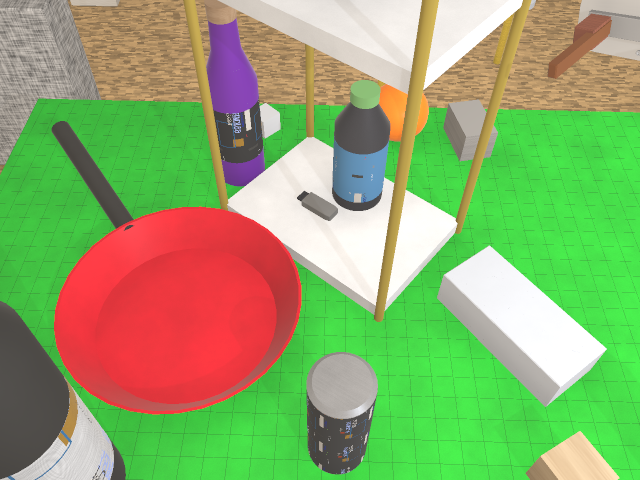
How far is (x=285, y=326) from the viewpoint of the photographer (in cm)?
59.0

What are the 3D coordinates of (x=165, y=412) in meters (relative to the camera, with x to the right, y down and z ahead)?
(-0.133, 0.149, 0.515)

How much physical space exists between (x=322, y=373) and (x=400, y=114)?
40.8 cm

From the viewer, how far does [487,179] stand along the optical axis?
757mm

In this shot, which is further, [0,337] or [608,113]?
[608,113]

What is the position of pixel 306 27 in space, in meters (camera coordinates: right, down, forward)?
(-0.010, -0.154, 0.432)

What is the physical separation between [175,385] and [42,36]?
1.292 m

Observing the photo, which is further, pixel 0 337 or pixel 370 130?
pixel 370 130

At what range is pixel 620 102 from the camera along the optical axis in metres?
2.121

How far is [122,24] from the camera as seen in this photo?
240.3 centimetres

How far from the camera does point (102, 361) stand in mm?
590

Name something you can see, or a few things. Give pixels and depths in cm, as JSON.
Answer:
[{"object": "bottle", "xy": [360, 149], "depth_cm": 62.2}, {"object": "box", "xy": [519, 324], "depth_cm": 57.3}]

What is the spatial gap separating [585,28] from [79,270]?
52.5 cm

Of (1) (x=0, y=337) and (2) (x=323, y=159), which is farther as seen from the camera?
(2) (x=323, y=159)

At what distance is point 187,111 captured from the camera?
0.834m

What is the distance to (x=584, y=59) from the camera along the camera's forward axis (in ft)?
7.484

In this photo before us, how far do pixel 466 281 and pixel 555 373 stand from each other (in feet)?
0.394

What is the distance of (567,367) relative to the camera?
545 mm
